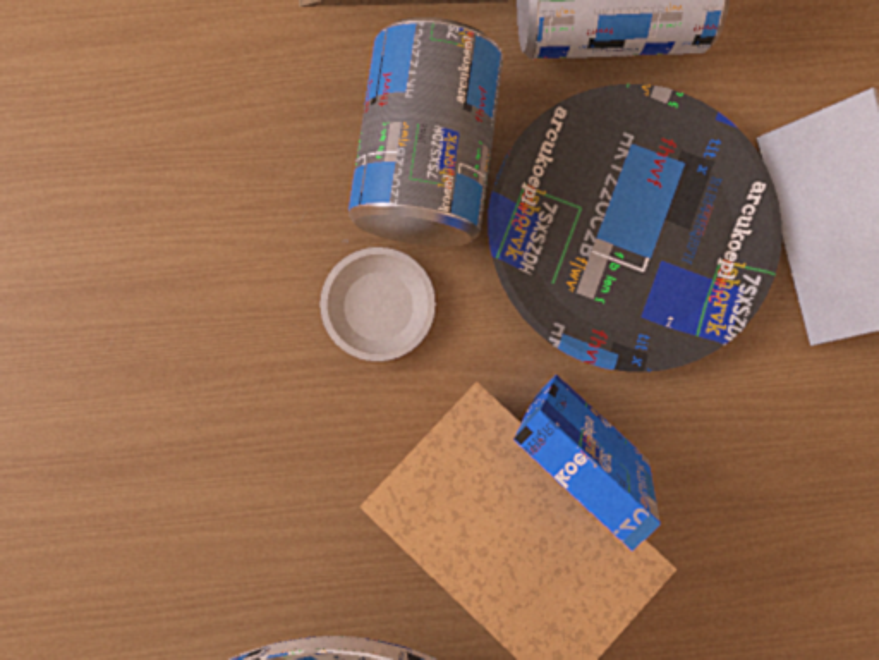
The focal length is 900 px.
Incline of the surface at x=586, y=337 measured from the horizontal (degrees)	30
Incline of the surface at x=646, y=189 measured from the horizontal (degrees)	0
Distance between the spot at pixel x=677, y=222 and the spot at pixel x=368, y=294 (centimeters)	19.0
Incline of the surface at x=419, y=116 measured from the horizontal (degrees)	5
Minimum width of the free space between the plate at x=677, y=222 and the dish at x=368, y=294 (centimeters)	3.8
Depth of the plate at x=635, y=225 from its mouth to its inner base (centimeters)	1.1
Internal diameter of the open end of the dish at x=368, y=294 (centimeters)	5.9
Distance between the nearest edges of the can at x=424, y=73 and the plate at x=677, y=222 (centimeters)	1.0
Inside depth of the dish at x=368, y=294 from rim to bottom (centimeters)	1.0
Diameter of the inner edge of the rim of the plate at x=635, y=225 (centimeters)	16.2
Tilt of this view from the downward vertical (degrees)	7
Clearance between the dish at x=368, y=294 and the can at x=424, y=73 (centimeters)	0.6
